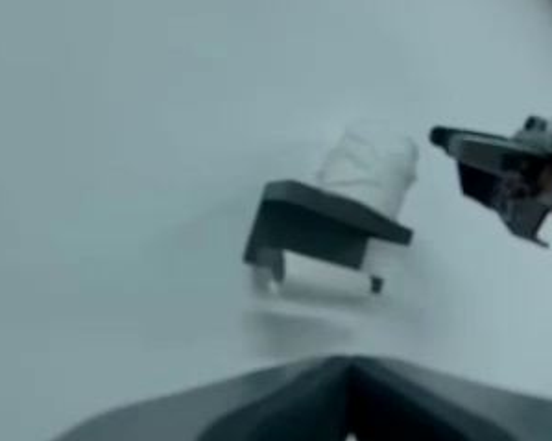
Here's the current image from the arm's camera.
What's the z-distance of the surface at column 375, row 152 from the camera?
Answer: Looks like 27.5cm.
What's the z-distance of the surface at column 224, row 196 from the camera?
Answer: Looks like 33.3cm.
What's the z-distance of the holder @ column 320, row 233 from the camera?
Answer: Looks like 36.7cm.
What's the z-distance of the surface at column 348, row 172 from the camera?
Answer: Looks like 28.3cm.
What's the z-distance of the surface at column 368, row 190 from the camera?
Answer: Looks like 27.7cm.
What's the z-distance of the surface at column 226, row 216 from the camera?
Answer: Looks like 33.5cm.
